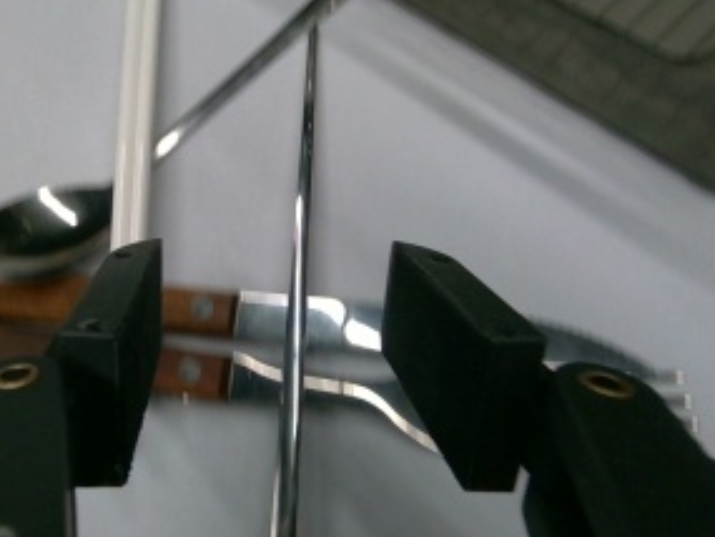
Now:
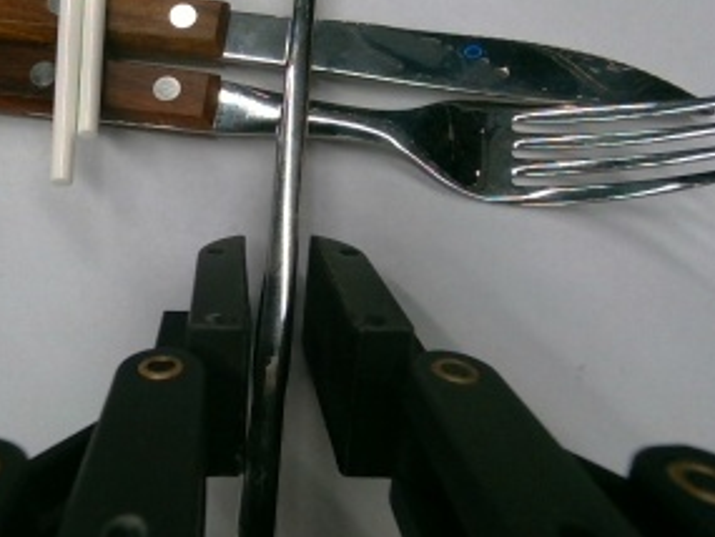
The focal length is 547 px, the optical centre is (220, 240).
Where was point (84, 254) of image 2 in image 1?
[125, 512]
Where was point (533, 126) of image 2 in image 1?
hidden
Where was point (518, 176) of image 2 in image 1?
hidden
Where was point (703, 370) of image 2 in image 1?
out of view
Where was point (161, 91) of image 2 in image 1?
[185, 374]
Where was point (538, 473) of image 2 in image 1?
on the gripper
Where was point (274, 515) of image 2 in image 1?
out of view
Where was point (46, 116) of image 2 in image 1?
hidden
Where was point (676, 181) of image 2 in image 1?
hidden
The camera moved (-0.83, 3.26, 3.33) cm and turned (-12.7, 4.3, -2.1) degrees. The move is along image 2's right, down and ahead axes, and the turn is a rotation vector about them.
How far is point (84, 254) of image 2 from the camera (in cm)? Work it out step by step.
Match in image 1: (125, 512)
Lens distortion: small
Corrected for the turn = (125, 512) rotated by (12.7, -4.3, 2.1) degrees = (84, 373)
Shift in y = 373 - 254 = 119 px
Pixels from centre = 373 - 240 = 133 px
Depth = (focal length · move down - pixels from centre · move ahead) / shift = (547 · 3.26 - 133 · 3.33) / 119 = (1783.22 - 442.89) / 119 = 1340.33 / 119 = 11.3 cm
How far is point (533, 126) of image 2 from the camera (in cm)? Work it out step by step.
Match in image 1: hidden, so can't triangulate
Depth ≈ 11.5 cm
